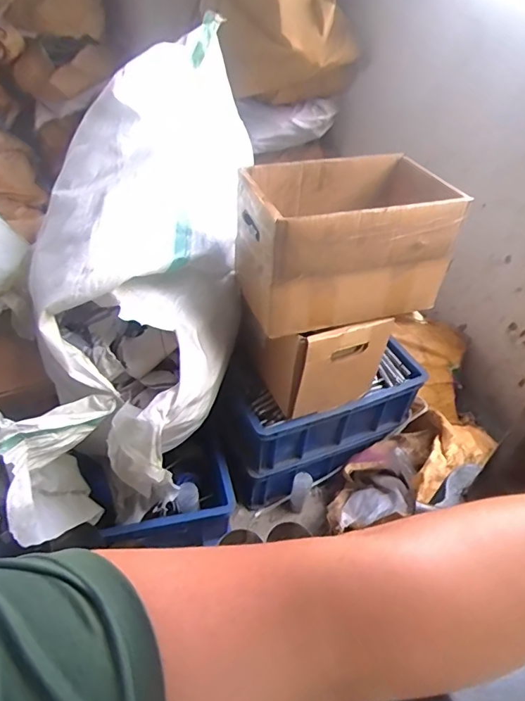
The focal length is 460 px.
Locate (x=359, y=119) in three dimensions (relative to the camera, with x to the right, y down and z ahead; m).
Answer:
(0.302, -0.718, 1.413)

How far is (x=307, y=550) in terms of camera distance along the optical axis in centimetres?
23.0

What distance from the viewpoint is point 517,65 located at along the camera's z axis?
98.0 centimetres

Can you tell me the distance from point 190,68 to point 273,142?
1.682 feet

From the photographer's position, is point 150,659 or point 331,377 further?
point 331,377

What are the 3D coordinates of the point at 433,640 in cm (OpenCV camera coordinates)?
(7.6, 12.9, 20.5)

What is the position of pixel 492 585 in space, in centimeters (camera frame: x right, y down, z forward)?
(10.9, 11.1, 21.8)

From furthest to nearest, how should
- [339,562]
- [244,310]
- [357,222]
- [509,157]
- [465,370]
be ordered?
[465,370] > [509,157] > [244,310] > [357,222] > [339,562]

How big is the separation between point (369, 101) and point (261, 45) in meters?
0.384

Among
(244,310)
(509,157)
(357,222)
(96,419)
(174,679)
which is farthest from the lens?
(509,157)

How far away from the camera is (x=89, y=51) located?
149.2cm

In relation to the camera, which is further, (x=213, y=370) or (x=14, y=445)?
(x=213, y=370)

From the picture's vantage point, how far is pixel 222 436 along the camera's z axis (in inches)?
42.17

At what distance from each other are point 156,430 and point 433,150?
3.484ft

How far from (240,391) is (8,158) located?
131.0cm

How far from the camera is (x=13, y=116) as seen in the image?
1585 millimetres

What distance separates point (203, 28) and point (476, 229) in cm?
77.3

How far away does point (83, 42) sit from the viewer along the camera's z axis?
148.6cm

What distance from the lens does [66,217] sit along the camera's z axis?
2.385ft

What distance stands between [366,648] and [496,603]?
0.064m

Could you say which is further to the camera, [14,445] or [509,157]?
[509,157]

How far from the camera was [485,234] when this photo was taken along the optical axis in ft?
3.720

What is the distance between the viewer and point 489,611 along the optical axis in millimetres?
210
